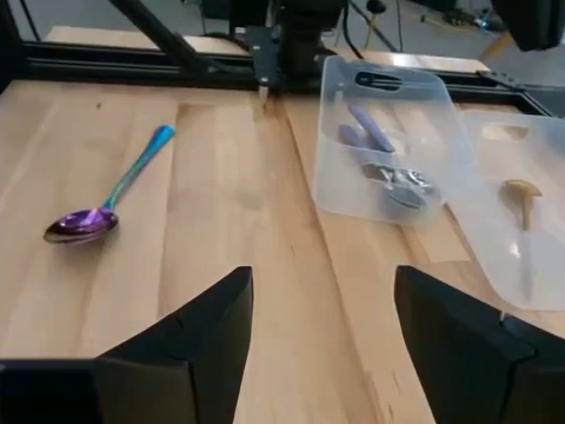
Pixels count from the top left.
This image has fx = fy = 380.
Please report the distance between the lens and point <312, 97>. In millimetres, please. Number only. 540
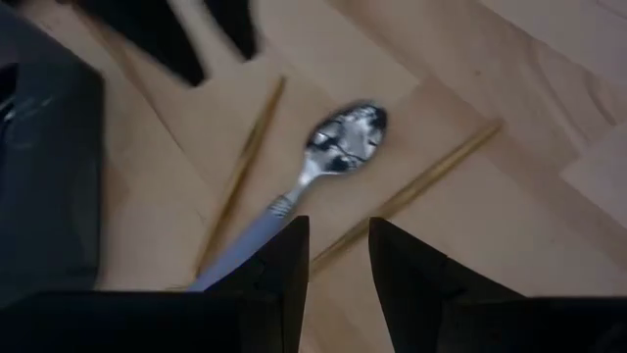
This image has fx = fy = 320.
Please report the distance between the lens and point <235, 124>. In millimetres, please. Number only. 195
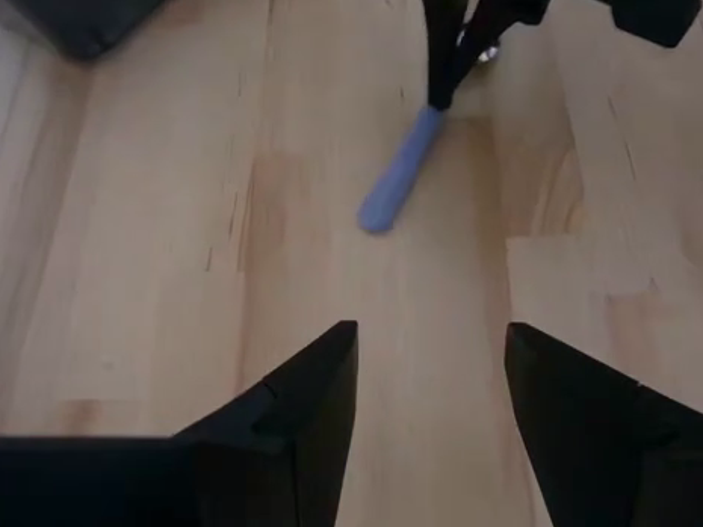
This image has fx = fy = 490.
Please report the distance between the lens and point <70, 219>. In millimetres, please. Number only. 285
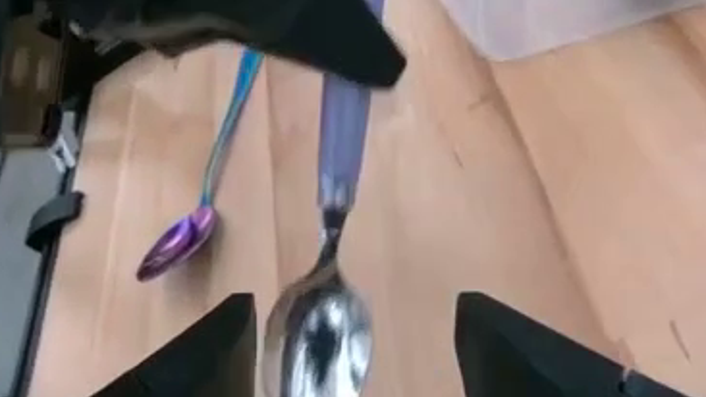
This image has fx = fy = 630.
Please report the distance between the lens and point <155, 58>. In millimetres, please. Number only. 551
